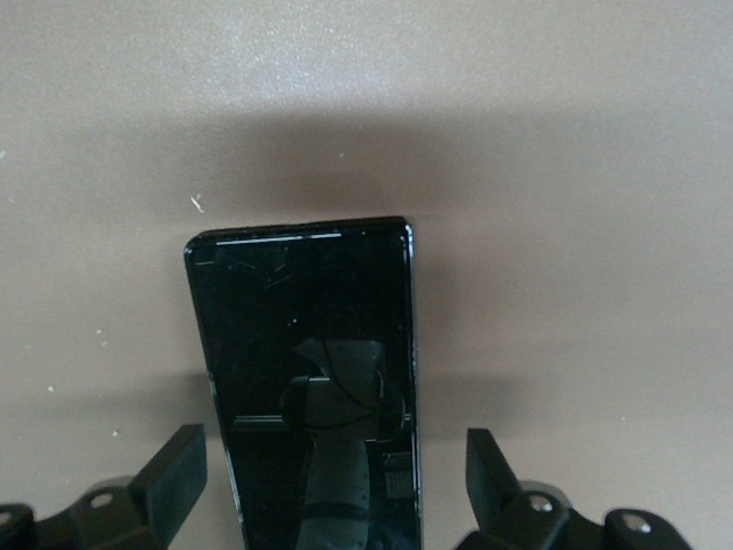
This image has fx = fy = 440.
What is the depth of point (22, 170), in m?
0.133
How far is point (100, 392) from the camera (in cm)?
16.0
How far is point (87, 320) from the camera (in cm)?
15.0
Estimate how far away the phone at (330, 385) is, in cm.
14.5
